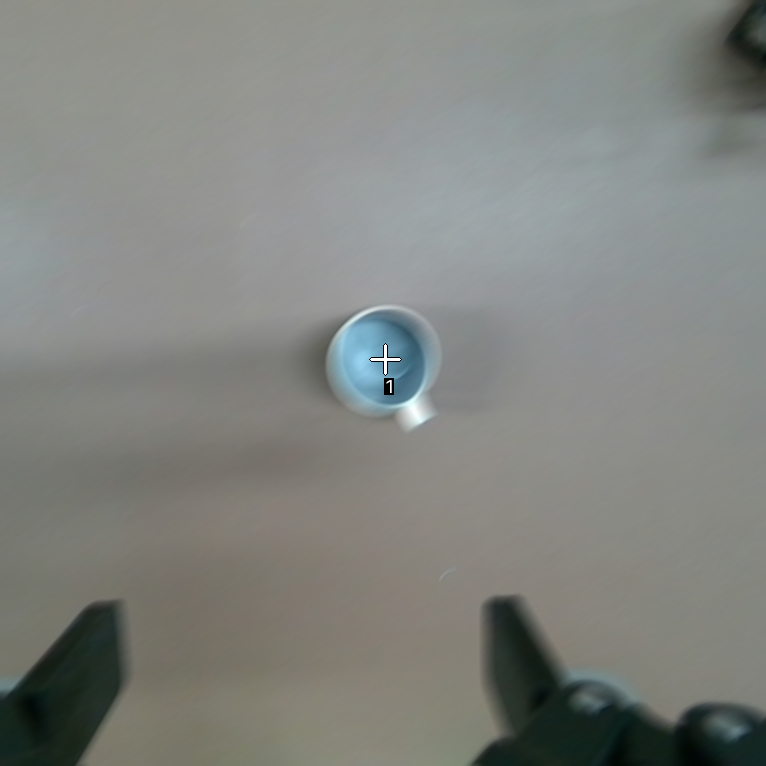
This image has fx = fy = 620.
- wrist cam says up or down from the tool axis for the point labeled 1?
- up
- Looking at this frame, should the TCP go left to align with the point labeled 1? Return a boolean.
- false
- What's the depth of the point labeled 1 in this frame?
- 58.1 cm
